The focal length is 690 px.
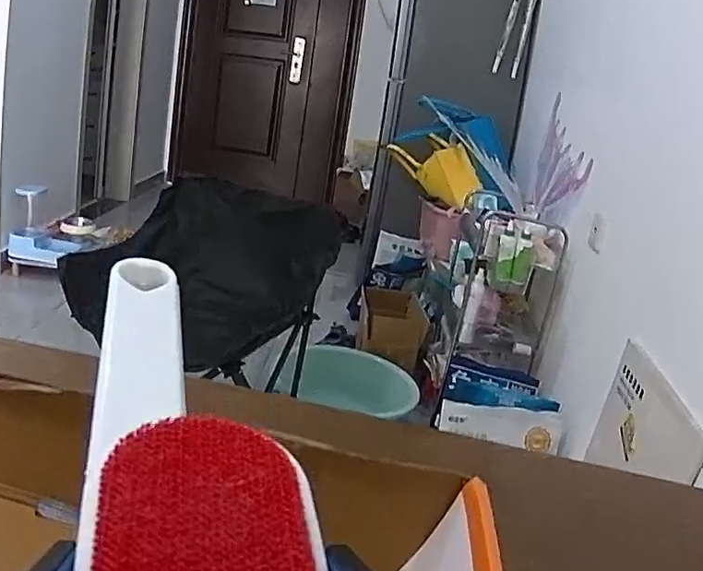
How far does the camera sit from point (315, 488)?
11.02 inches

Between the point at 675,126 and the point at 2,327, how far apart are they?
6.875 feet

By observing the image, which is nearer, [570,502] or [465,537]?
[465,537]

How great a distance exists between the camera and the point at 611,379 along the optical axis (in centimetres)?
139.0

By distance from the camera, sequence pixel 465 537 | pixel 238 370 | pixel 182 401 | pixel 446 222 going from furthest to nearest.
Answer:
pixel 446 222 > pixel 238 370 > pixel 465 537 > pixel 182 401

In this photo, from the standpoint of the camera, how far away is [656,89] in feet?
4.61

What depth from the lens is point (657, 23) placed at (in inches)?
55.75

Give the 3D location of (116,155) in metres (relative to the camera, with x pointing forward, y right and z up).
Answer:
(3.741, -1.308, 0.775)

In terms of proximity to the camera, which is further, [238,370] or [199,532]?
[238,370]

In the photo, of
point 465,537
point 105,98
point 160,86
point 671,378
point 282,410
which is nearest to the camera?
point 465,537

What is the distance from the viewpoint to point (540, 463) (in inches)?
17.52

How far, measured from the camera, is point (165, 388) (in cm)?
17.5

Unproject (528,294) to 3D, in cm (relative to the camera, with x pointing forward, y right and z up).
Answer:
(186.1, 49.0, -1.4)

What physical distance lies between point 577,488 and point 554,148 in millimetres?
1910

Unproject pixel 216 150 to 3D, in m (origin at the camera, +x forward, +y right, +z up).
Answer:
(4.599, -0.893, 0.935)

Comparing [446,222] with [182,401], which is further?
[446,222]

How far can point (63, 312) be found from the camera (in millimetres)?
2329

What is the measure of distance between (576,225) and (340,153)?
2.88m

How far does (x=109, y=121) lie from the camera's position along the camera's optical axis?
11.865 ft

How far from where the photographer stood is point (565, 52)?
2.17 metres

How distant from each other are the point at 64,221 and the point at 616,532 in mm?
2973

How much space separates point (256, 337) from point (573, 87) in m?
1.36

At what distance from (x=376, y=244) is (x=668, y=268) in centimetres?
175.5
